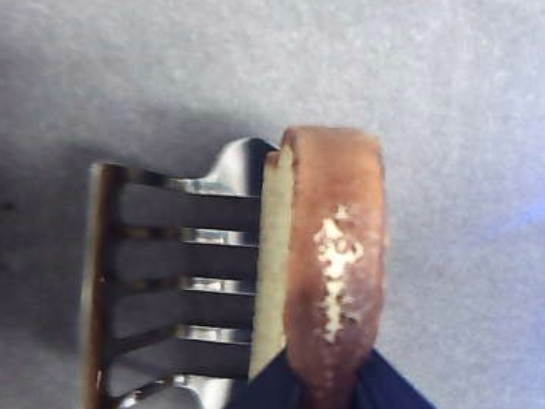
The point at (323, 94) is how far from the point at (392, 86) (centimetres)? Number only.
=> 2.7
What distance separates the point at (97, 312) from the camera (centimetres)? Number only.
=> 21.1
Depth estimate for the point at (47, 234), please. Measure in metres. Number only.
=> 0.272
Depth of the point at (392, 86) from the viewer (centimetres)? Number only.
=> 25.7
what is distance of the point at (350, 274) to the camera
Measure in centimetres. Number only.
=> 9.9
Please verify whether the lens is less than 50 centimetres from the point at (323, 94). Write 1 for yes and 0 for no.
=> 1
